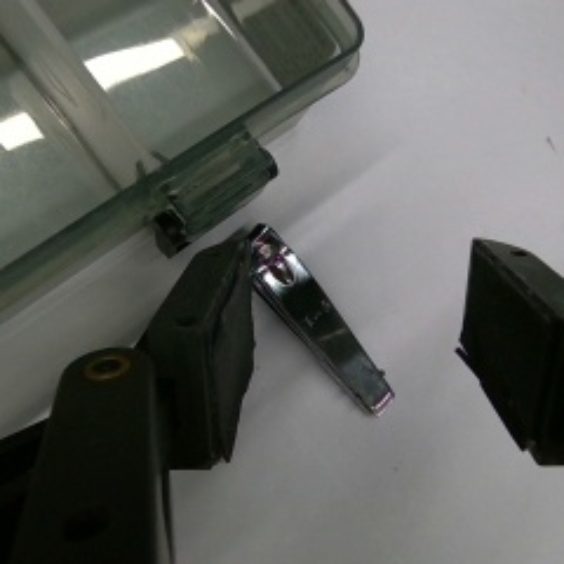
Would a 3cm slot accommodate the metal clip at 285,285 widthwise? Return JSON.
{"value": true}
distance camera the metal clip at 285,285
In centimetres, please. Return JSON.
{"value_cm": 12}
